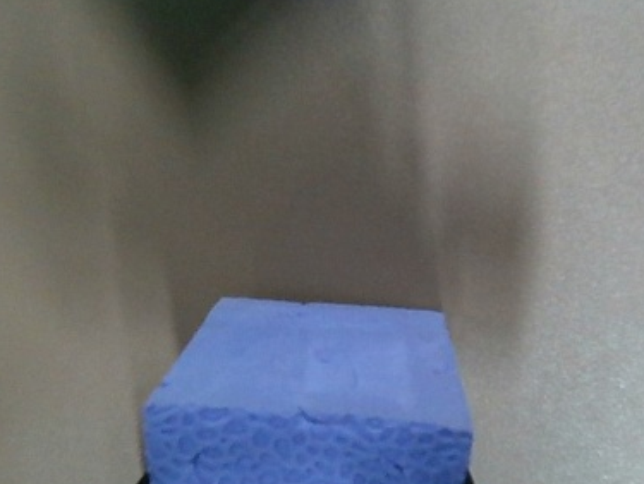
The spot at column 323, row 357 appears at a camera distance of 13.8 centimeters.
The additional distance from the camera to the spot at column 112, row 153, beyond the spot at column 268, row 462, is 6.4 centimeters.
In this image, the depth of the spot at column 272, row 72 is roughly 16.7 centimeters.
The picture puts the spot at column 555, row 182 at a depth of 15.8 centimeters.
